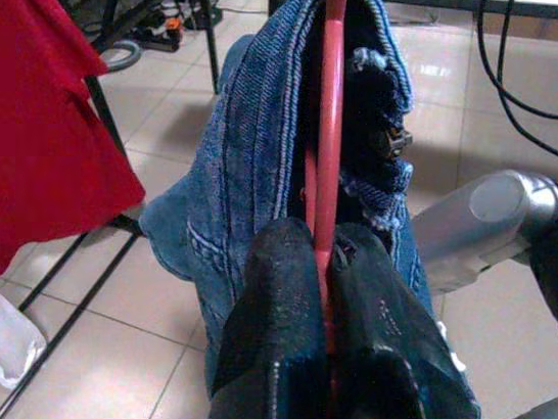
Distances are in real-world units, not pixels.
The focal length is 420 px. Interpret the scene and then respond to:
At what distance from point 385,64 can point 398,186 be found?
3.2 cm

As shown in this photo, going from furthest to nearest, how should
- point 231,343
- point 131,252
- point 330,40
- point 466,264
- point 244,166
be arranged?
point 131,252 → point 466,264 → point 244,166 → point 330,40 → point 231,343

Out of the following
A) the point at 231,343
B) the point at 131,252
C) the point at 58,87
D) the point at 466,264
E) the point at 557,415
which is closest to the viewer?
the point at 231,343

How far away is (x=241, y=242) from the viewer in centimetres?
13.7

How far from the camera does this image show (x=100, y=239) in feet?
3.637

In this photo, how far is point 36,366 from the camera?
2.999 ft

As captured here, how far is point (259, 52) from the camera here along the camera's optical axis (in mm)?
110

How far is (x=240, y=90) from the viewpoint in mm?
118

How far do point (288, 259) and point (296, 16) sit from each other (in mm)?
60

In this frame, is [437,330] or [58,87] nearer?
[437,330]

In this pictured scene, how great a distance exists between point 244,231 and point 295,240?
0.186ft

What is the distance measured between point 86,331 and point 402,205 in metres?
1.014

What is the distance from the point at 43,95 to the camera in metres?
0.729

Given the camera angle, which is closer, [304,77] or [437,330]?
[437,330]

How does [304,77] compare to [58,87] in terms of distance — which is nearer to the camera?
[304,77]

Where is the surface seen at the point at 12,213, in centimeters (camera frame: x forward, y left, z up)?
(87.3, 56.3, -0.8)

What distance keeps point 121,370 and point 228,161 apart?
0.925 meters

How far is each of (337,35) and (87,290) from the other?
1.079 meters

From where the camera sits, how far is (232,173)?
0.423ft

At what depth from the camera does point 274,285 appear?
6.7 centimetres

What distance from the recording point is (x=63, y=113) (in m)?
0.760

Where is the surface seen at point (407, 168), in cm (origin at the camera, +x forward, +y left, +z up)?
(11.3, -3.5, 1.1)

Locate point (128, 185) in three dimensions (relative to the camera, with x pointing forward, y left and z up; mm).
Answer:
(959, 349, 55)
